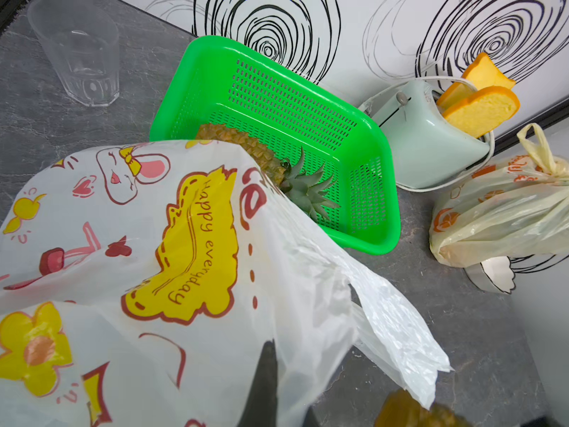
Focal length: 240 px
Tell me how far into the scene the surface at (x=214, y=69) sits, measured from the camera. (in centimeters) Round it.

38 centimeters

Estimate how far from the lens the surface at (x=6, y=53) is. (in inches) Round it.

12 inches

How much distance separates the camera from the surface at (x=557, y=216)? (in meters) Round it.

0.42 meters

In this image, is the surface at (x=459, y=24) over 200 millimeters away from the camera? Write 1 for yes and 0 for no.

1

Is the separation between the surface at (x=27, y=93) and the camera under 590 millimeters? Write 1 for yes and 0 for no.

1

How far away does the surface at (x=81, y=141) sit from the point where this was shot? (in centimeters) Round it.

31 centimeters

